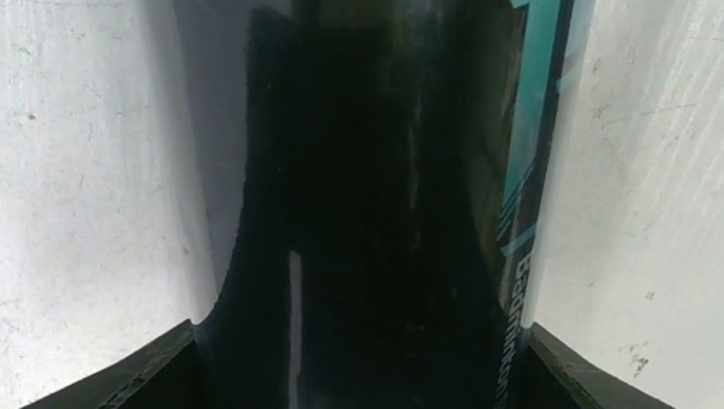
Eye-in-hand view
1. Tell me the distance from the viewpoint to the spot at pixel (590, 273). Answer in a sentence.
The spot at pixel (590, 273) lies at roughly 17.4 centimetres from the camera.
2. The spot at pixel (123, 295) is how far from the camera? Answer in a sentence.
In this image, the depth of the spot at pixel (123, 295) is roughly 17.0 centimetres.
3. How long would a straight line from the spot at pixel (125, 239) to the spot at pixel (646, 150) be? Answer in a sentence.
Measured point to point, the spot at pixel (125, 239) and the spot at pixel (646, 150) are 13.6 centimetres apart.
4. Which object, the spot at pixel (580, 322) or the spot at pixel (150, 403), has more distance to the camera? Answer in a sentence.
For the spot at pixel (580, 322) versus the spot at pixel (150, 403), the deeper object is the spot at pixel (580, 322).
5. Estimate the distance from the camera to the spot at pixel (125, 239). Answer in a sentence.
The picture puts the spot at pixel (125, 239) at a depth of 16.3 centimetres.
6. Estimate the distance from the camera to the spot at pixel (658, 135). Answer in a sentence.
Seen from the camera, the spot at pixel (658, 135) lies at a depth of 15.5 centimetres.
